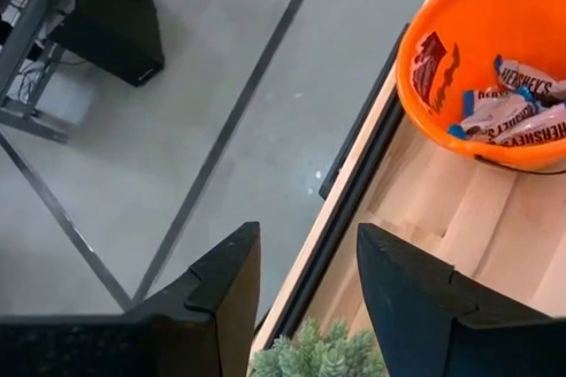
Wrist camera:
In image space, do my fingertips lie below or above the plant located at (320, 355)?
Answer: above
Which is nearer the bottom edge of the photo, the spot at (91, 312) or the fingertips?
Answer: the spot at (91, 312)
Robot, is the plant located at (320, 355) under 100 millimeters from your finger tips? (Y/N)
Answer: N
